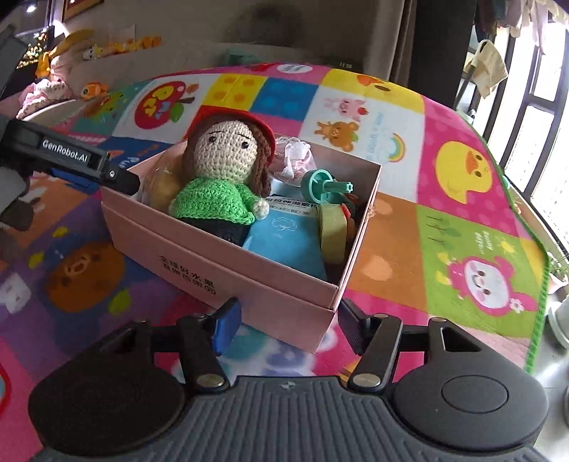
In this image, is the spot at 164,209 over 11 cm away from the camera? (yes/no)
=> Yes
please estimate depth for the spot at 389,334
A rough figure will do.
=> 8 cm, roughly.
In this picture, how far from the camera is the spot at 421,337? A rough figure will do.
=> Maybe 8 cm.
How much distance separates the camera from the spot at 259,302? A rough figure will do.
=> Depth: 14 cm.
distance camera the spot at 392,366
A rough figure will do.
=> It's roughly 6 cm from the lens.
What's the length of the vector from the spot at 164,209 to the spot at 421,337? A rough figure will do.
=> Around 21 cm, point to point.
